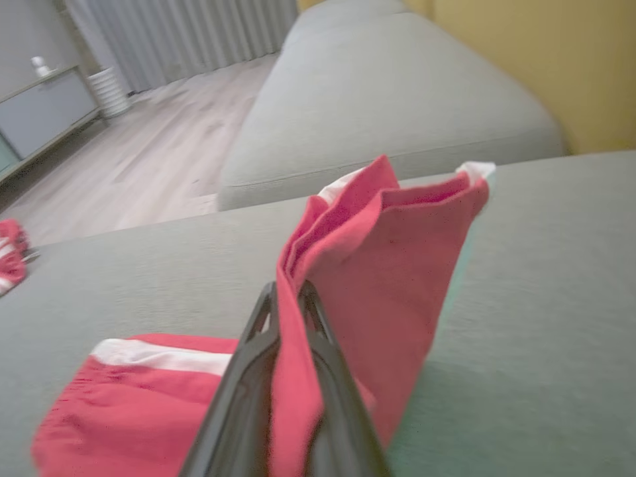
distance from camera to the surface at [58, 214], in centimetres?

Depth: 149.3 centimetres.

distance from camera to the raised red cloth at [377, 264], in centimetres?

Depth: 12.3 centimetres.

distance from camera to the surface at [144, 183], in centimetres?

Depth: 152.9 centimetres.

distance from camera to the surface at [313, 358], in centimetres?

Depth: 6.9 centimetres.

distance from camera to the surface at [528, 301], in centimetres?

Depth: 21.7 centimetres.

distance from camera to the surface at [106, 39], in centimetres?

Depth: 324.2 centimetres.

